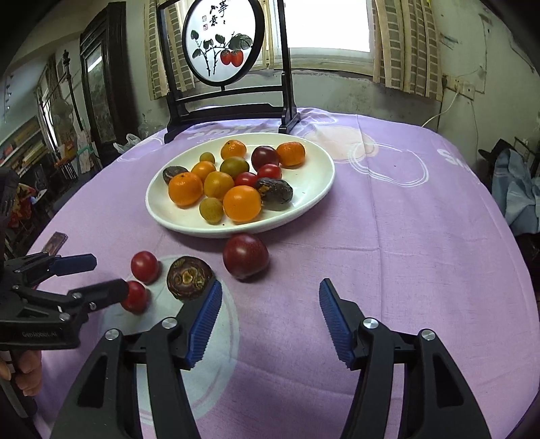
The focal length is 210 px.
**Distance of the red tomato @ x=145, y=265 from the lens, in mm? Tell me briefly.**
About 173 millimetres.

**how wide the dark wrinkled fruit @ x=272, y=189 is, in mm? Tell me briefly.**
Something like 26 millimetres.

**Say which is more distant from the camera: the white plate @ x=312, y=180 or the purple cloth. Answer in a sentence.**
The white plate, it's more distant.

